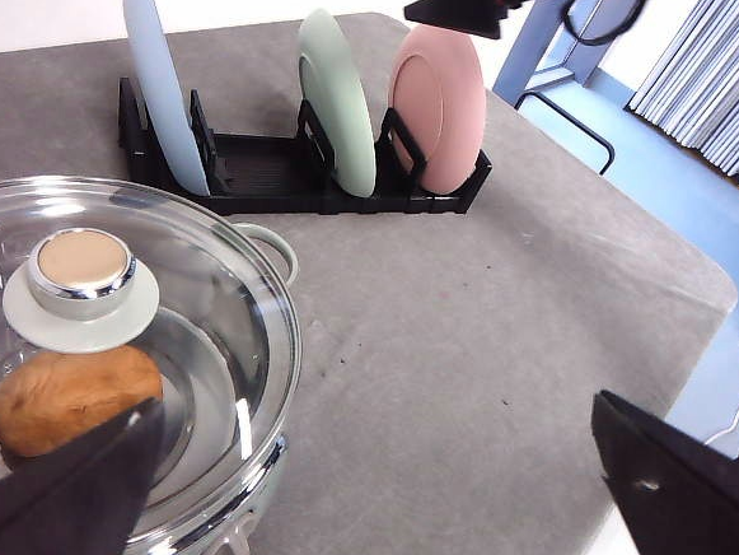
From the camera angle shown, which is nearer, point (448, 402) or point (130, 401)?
point (130, 401)

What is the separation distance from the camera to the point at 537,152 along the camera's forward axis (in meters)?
0.932

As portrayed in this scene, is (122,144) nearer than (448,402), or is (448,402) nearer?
(448,402)

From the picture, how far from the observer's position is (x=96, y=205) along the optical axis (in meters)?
0.394

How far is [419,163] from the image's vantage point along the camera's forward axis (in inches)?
26.48

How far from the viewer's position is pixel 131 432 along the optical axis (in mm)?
107

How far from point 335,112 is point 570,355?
362 millimetres

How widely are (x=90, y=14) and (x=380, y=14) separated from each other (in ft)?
1.850

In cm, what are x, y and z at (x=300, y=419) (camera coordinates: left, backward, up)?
(5.7, -48.2, -11.7)

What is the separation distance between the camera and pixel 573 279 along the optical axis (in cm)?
72.9

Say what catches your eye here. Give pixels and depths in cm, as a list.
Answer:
- potato [73, 399]: 33.8 cm

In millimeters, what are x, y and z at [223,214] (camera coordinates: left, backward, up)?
(154, -614, 66)

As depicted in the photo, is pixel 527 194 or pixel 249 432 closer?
pixel 249 432

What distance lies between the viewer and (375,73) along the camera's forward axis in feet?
3.078

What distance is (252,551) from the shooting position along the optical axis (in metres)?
0.404

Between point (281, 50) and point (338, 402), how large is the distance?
0.611 metres

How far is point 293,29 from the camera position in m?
0.951

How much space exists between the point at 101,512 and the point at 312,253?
526 millimetres
